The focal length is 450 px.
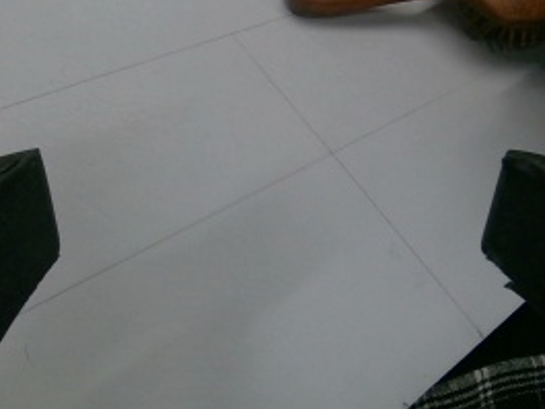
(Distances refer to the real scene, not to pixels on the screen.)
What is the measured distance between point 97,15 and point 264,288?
6.84 inches

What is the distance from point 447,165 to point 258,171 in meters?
0.10

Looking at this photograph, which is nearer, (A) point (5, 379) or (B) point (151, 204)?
(A) point (5, 379)

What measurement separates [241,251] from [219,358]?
0.149 ft

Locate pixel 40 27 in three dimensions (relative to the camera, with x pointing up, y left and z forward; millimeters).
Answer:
(92, 121, 223)

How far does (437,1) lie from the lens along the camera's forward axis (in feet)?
1.04

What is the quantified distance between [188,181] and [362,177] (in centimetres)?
8.7

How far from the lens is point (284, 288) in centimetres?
18.7

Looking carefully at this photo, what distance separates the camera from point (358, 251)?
8.06 inches

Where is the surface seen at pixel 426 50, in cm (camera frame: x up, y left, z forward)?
(9.6, -9.6, 28.7)

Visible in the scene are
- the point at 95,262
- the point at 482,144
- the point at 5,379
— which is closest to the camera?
the point at 5,379

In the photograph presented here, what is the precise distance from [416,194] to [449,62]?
10.8cm

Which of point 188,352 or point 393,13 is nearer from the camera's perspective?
point 188,352

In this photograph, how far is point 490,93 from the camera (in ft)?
0.92

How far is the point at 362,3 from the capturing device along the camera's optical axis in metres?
0.27

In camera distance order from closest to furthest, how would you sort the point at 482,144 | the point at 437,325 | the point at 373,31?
the point at 437,325
the point at 482,144
the point at 373,31

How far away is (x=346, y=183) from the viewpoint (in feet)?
0.73

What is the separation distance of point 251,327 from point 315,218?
0.06 meters

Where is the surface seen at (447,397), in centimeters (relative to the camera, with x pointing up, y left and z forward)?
(-7.8, -7.0, 18.4)

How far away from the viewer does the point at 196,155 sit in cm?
20.8

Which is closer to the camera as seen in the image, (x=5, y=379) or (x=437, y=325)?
(x=5, y=379)

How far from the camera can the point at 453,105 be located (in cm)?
26.7

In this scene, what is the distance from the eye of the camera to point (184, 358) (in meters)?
0.16
